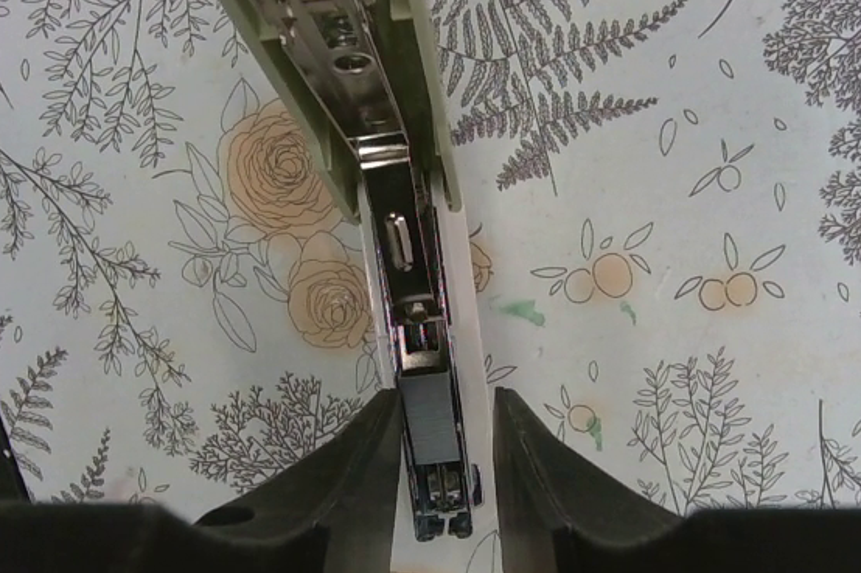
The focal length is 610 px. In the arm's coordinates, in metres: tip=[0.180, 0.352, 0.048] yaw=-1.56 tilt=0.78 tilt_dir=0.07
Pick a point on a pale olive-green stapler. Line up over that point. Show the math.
Pale olive-green stapler: pixel (333, 20)
Spot straight below the gripper: (448, 397)
Error right in the image ≈ -0.011 m
Error up in the image ≈ 0.068 m
Image right, in the arm's axes = (cos(yaw), sin(yaw)) = (cos(-1.56), sin(-1.56)) = (0.011, -1.000)
Image up, in the arm's axes = (-sin(yaw), cos(yaw)) = (1.000, 0.011)
Move = error right × image right + error up × image up = -0.011 × (0.011, -1.000) + 0.068 × (1.000, 0.011) = (0.068, 0.012) m
Goal = tip + move = (0.180, 0.352) + (0.068, 0.012) = (0.248, 0.364) m
Distance to move = √(0.068² + 0.012²) = 0.069 m
Already lined up (within 0.02 m)? 0.069 ≥ 0.02, so no
